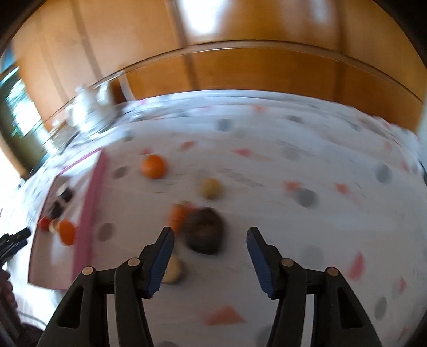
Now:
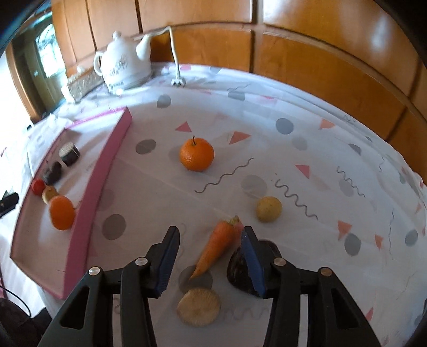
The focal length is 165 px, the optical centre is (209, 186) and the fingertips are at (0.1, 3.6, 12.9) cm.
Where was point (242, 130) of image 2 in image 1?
[190, 139]
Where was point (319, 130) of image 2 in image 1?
[255, 117]
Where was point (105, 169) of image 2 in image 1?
[94, 196]
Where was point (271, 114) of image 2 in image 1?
[211, 119]
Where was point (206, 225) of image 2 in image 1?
[168, 213]
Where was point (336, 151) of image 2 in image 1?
[275, 128]
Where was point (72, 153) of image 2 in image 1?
[67, 192]
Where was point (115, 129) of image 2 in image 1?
[97, 165]
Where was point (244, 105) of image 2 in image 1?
[188, 119]
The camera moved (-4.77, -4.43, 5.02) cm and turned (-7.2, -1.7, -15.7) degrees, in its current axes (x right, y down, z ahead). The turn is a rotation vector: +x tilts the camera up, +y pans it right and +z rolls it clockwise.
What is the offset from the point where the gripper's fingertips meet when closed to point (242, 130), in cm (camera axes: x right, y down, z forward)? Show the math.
Match in image 1: (190, 139)
Lens distortion: too large to triangulate
Estimated depth ≈ 23.5 cm
Right of the camera ≈ 5.0 cm
Down from the camera ≈ -8.4 cm
Offset = (right, down, depth) − fingertips = (5.0, -8.4, 23.5) − (0.1, 3.6, 12.9) = (4.9, -12.0, 10.6) cm
If I closed now, would that point be between the fingertips? no
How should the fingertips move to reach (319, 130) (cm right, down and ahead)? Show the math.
Match in image 1: (255, 117)
Lens distortion: too large to triangulate
Estimated depth ≈ 21.4 cm
Right of the camera ≈ 17.9 cm
Down from the camera ≈ -9.2 cm
Offset = (right, down, depth) − fingertips = (17.9, -9.2, 21.4) − (0.1, 3.6, 12.9) = (17.8, -12.8, 8.5) cm
If I closed now, would that point be between the fingertips? no
